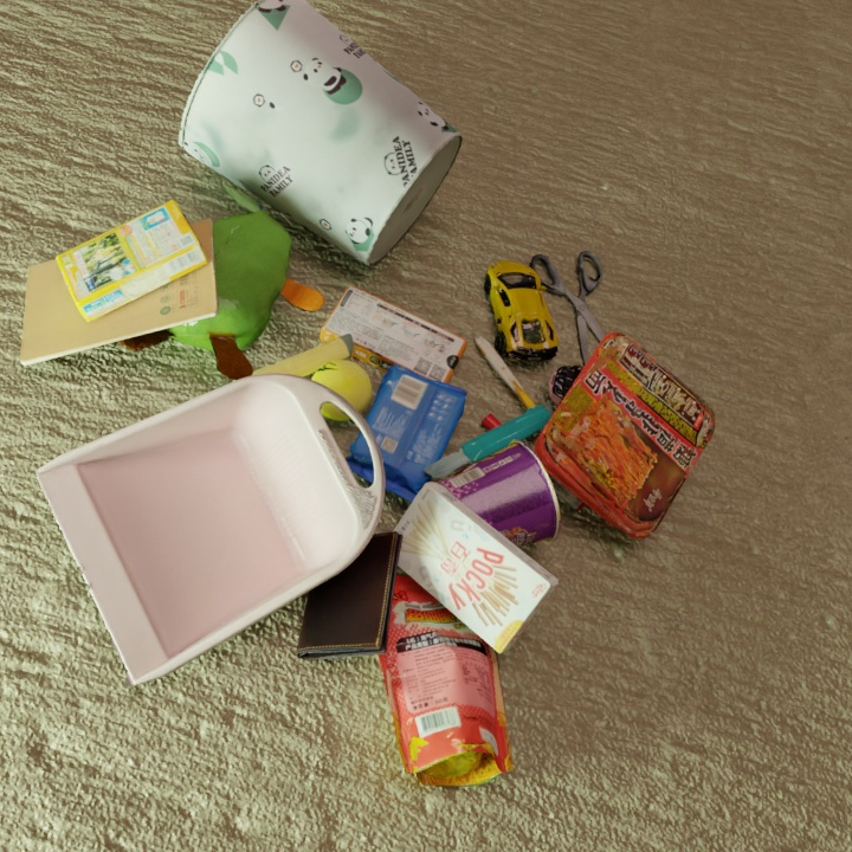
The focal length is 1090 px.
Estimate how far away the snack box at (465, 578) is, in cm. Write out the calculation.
Endpoints: (404, 512), (529, 616)
Real size ≈ 15.4 cm
Size in the image = √((529 − 404)² + (616 − 512)²) = 163 px
Distance = focal length × real size / size in the image = 1090 × 15.4 / 163 = 103.0 cm
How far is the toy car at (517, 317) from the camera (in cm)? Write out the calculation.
Endpoints: (511, 260), (529, 361)
Real size ≈ 12.1 cm
Size in the image = √((529 − 511)² + (361 − 260)²) = 103 px
Distance = focal length × real size / size in the image = 1090 × 12.1 / 103 = 128.0 cm
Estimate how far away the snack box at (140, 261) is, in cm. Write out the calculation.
Endpoints: (68, 291), (191, 229)
Real size ≈ 14.2 cm
Size in the image = √((191 − 68)² + (291 − 229)²) = 138 px
Distance = focal length × real size / size in the image = 1090 × 14.2 / 138 = 112.2 cm
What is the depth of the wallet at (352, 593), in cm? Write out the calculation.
Endpoints: (376, 534), (357, 654)
Real size ≈ 11.6 cm
Size in the image = √((376 − 357)² + (654 − 534)²) = 121 px
Distance = focal length × real size / size in the image = 1090 × 11.6 / 121 = 104.5 cm
